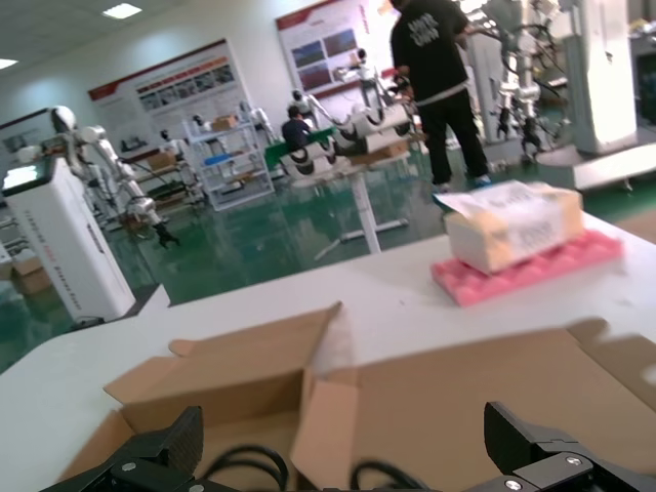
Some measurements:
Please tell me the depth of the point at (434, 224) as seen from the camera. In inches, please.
108.0 in.

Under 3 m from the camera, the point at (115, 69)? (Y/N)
N.

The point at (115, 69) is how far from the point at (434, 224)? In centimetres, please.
571.9 cm.

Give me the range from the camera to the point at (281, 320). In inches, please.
25.7 in.

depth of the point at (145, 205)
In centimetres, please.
258.1 cm.

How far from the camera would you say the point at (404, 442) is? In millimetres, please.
330 mm.

